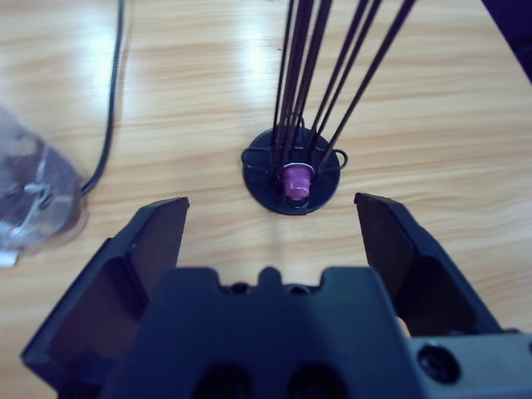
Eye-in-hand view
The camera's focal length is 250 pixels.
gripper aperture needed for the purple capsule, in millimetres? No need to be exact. It measures about 27 mm.
